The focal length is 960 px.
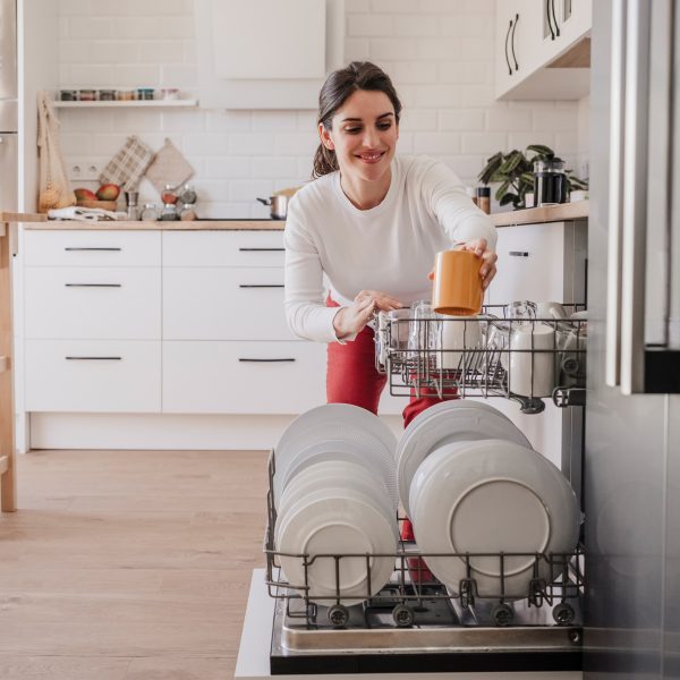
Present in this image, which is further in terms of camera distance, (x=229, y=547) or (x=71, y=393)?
(x=71, y=393)

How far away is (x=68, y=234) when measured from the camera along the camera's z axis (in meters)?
3.90

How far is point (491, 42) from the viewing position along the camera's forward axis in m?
4.52

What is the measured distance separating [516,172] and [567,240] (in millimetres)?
1949

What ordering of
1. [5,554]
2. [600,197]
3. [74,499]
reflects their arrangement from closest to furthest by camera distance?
[600,197] → [5,554] → [74,499]

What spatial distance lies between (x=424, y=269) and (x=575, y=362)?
35.1 inches

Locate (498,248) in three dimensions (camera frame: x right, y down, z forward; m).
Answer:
(0.47, -0.27, 2.89)

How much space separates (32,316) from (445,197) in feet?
7.71

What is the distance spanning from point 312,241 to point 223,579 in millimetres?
855

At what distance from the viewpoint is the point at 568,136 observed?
14.8 feet

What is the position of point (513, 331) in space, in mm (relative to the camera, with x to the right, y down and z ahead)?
(261, -13, 1443)

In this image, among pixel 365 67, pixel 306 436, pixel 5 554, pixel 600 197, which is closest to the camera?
pixel 600 197

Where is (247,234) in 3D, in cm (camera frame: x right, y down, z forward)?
(-37, -43, 390)

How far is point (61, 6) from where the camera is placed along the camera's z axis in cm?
454

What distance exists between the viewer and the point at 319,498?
54.4 inches

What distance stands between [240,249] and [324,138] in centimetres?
172

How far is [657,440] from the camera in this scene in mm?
1115

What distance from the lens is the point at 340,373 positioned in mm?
2324

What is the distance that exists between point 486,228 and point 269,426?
2322mm

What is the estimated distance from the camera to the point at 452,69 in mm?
4531

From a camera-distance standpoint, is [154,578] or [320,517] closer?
[320,517]

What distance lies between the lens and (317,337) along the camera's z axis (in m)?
2.01
